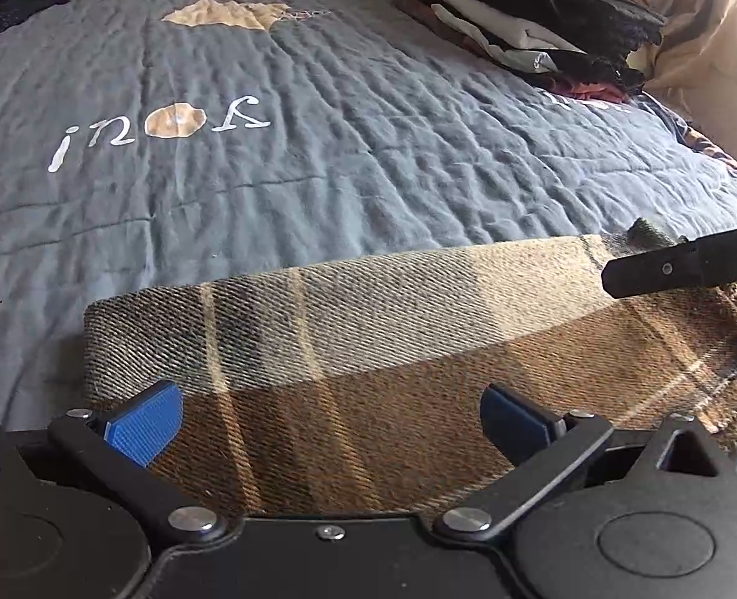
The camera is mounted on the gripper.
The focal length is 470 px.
(1) what is distance of the spot at (x=444, y=377) to the camera
No need to be exact. Use a full sentence.
Solution: The distance from the camera to the spot at (x=444, y=377) is 222 mm.
(2) what is distance of the spot at (x=105, y=76) to the camera
No need to be exact. Use a full sentence.
Solution: The distance from the camera to the spot at (x=105, y=76) is 428 mm.
(3) what is distance of the spot at (x=623, y=21) to the camera
No need to be exact. Use a full sentence.
Solution: The distance from the camera to the spot at (x=623, y=21) is 510 mm.
(4) what is distance of the spot at (x=520, y=473) to the camera
No need to be exact. Use a full sentence.
Solution: The distance from the camera to the spot at (x=520, y=473) is 77 mm.
(5) what is distance of the spot at (x=250, y=478) to the camera
No need to be exact. Use a full sentence.
Solution: The distance from the camera to the spot at (x=250, y=478) is 166 mm.
